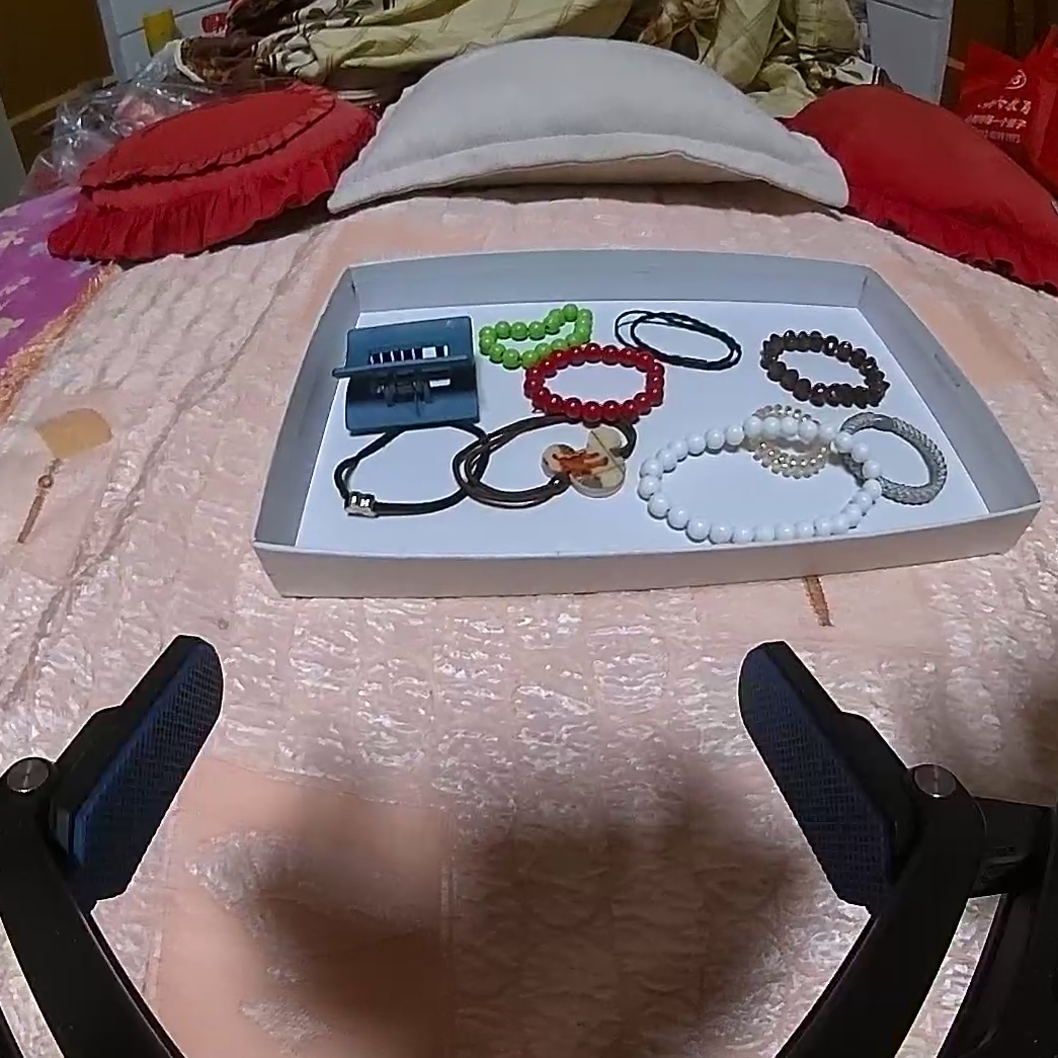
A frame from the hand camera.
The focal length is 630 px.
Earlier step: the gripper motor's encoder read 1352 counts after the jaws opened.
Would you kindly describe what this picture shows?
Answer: An open gripper faces a shallow white box of bracelets, hair ties and a claw clip, set on a pink bedspread with red and pale cushions behind it.
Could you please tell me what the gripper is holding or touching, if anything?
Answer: The gripper isn't holding anything; its jaws are open and empty.
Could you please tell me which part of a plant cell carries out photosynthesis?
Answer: Photosynthesis takes place in the chloroplasts.
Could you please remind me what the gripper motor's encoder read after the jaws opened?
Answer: The encoder read 1352 counts.
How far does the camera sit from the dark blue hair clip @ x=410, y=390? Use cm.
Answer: 28.8 cm
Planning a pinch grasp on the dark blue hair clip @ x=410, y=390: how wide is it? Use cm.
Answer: 6.2 cm
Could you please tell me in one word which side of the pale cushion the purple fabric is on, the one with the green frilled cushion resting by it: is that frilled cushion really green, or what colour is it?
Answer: Red
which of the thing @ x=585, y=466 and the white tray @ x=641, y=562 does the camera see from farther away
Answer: The thing @ x=585, y=466
